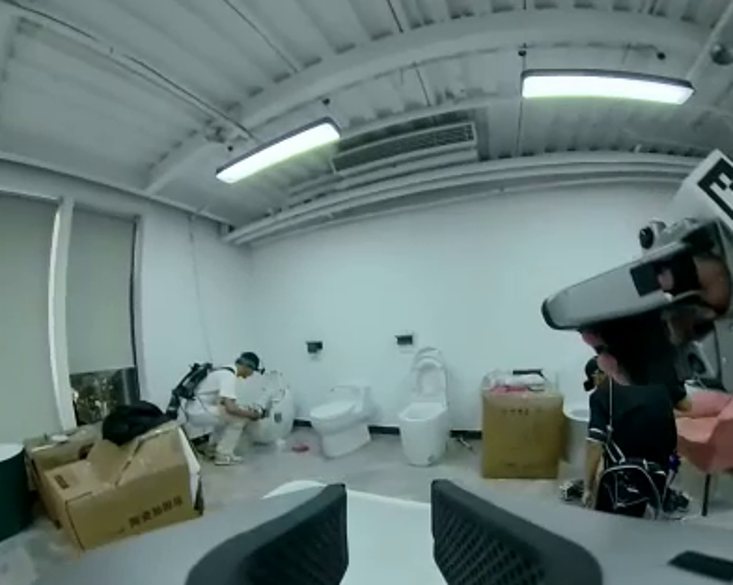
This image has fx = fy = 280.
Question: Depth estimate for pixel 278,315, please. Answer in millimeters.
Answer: 3543 mm

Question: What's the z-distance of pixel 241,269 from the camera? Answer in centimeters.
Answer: 377.9 cm

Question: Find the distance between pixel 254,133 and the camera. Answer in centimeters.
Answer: 224.9 cm

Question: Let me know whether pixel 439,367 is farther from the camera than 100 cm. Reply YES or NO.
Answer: YES

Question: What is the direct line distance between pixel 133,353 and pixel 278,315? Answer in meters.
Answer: 1.728 m

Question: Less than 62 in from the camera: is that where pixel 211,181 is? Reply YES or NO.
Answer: NO

